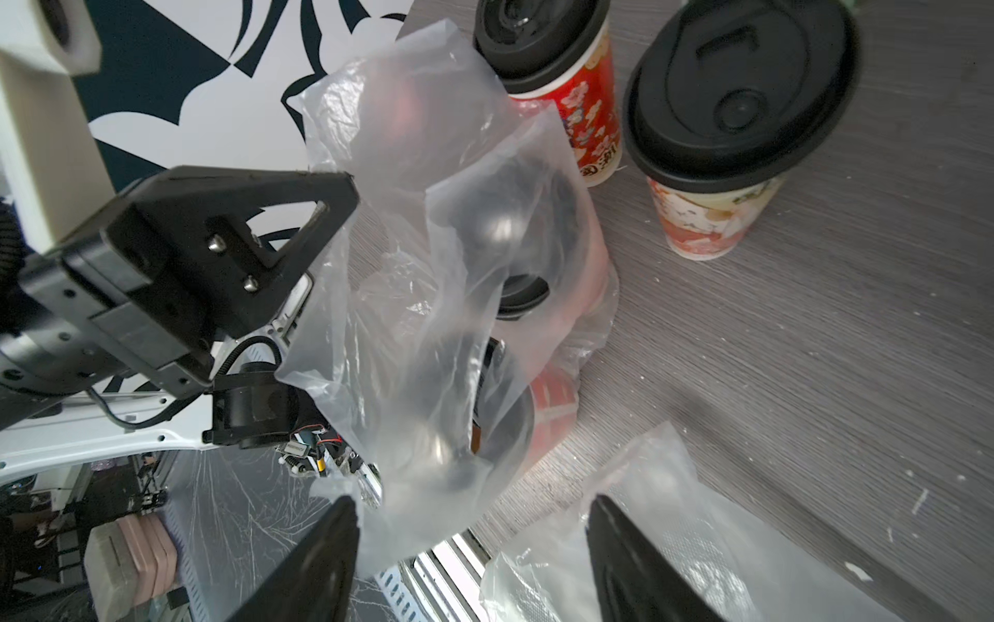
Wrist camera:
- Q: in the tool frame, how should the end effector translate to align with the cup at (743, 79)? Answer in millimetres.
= 108 to the right / 104 up
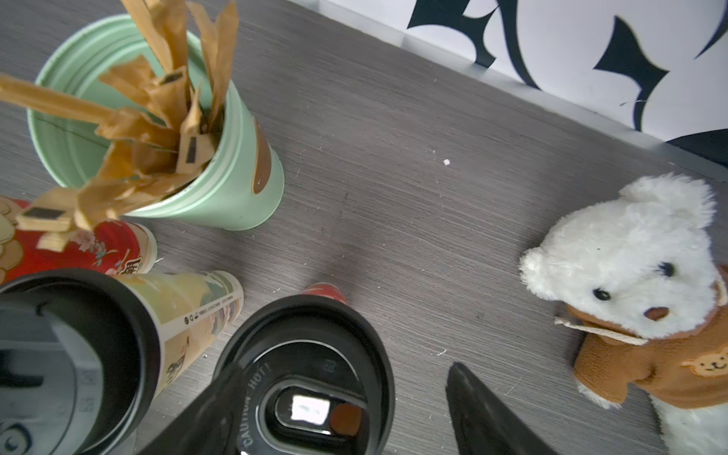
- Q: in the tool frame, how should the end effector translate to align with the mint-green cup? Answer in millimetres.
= 88 to the left / 28 up
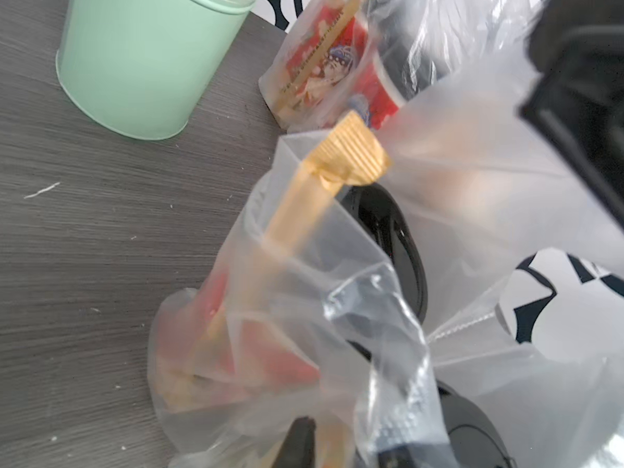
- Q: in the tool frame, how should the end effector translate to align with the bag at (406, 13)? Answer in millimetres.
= 57 to the right / 115 up
